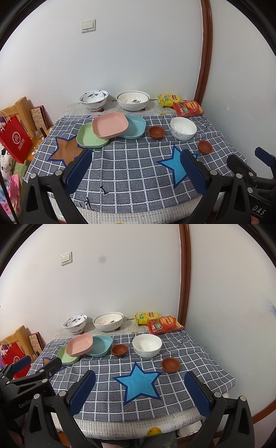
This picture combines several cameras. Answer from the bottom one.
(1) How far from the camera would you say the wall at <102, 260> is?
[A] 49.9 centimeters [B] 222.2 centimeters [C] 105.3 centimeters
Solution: A
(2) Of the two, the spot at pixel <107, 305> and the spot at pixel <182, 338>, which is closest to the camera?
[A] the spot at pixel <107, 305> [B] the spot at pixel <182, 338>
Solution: B
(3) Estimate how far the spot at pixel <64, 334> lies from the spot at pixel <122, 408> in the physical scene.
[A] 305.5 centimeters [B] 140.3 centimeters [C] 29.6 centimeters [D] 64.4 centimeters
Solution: D
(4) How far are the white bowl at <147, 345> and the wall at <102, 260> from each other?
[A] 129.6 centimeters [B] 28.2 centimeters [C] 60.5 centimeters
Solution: C
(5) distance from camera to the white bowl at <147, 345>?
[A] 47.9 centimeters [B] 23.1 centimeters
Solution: A
